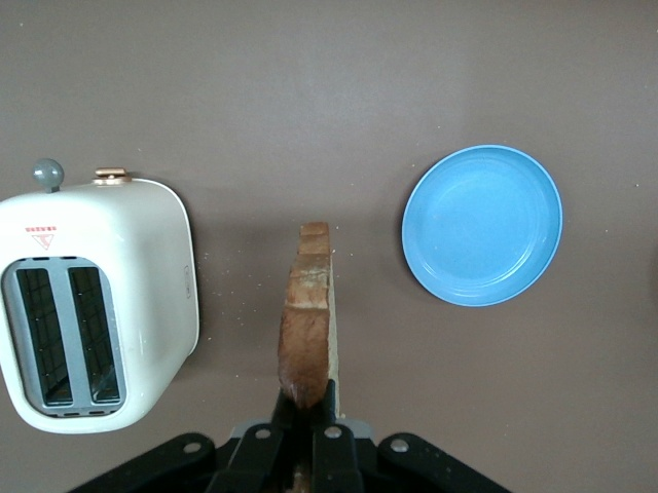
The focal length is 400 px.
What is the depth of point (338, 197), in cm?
48.7
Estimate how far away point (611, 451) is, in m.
0.59
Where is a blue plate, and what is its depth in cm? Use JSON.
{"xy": [483, 213], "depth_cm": 49.3}
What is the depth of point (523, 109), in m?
0.47
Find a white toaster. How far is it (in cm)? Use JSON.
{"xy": [99, 307], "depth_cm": 35.8}
